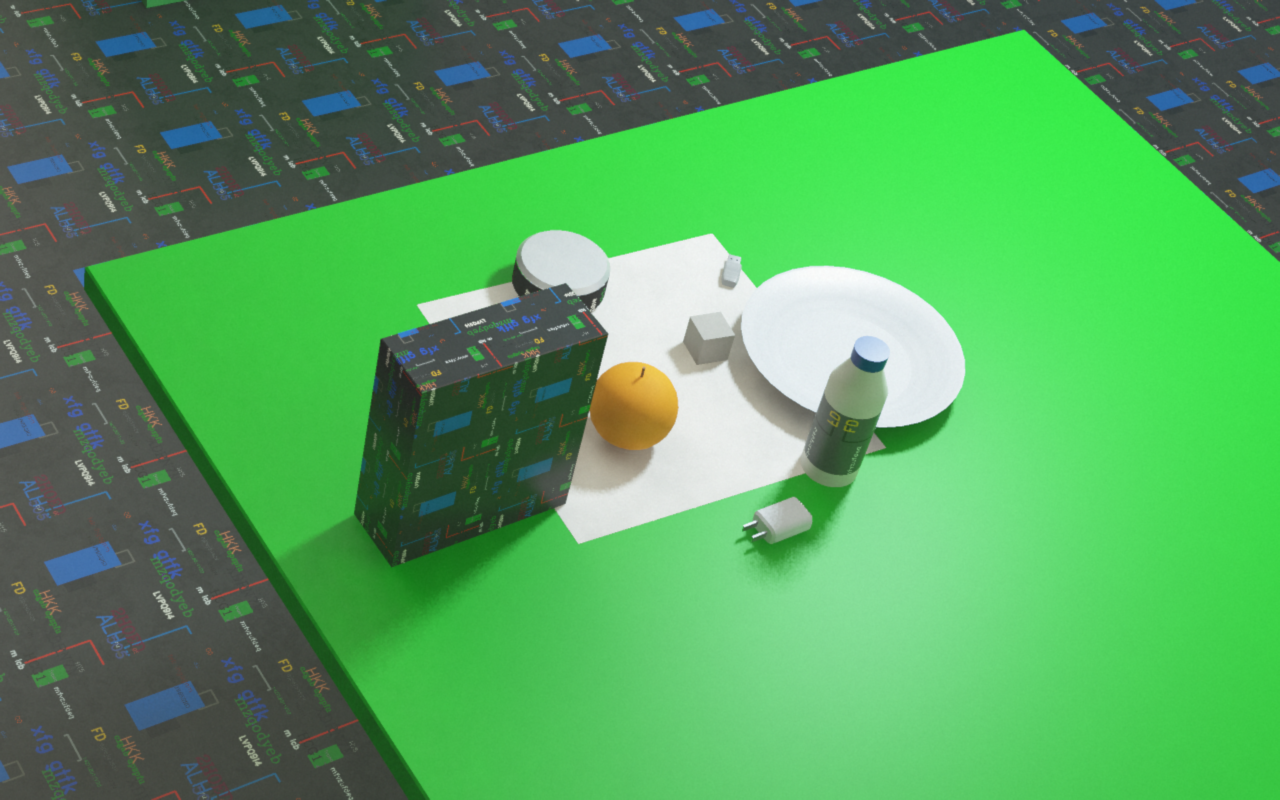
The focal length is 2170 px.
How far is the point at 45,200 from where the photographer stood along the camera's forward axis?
316.3 cm

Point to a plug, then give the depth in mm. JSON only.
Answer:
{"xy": [780, 521], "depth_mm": 1777}

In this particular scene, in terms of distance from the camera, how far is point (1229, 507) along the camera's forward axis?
192.1 centimetres

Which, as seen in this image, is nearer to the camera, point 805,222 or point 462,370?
point 462,370

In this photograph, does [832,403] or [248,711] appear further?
[248,711]

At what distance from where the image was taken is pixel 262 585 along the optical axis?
2.74 m

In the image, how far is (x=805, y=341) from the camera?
196.1cm

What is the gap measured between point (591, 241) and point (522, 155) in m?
1.52

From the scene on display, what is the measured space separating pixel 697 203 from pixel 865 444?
371mm

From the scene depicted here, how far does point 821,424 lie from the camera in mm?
1809

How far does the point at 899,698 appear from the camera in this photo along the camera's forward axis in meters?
1.69

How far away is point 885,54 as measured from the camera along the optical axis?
3.85 m

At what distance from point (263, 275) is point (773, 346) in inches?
17.87

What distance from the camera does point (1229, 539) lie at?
1.89 metres

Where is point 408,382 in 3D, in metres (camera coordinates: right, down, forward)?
(-0.167, -0.013, 1.566)

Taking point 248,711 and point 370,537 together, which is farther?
point 248,711

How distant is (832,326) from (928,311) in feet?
0.30

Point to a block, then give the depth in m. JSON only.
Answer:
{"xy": [708, 338], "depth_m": 1.898}

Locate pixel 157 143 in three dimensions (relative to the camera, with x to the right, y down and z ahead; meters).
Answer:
(-0.733, -0.390, 3.300)
